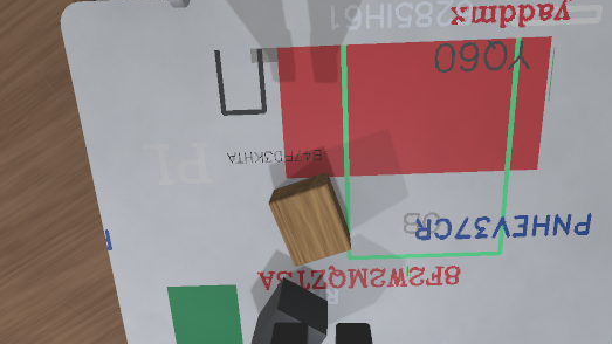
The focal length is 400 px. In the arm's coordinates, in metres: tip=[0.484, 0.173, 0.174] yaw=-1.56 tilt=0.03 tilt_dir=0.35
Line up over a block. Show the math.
Block: at (310, 219)
Spot straight below the gripper: (325, 222)
Gap right in the image ≈ -0.007 m
Gap up in the image ≈ 0.002 m
Image right, in the arm's axes = (cos(yaw), sin(yaw)) = (cos(-1.56), sin(-1.56)) = (0.011, -1.000)
Image up, in the arm's axes = (-sin(yaw), cos(yaw)) = (1.000, 0.011)
Move = gap right × image right + gap up × image up = -0.007 × (0.011, -1.000) + 0.002 × (1.000, 0.011) = (0.002, 0.007) m
New position = tip + move = (0.484, 0.173) + (0.002, 0.007) = (0.486, 0.180) m
Length of the move = √(0.002² + 0.007²) = 0.007 m
Lined up before the move (within 0.02 m)? 0.007 < 0.02, so yes
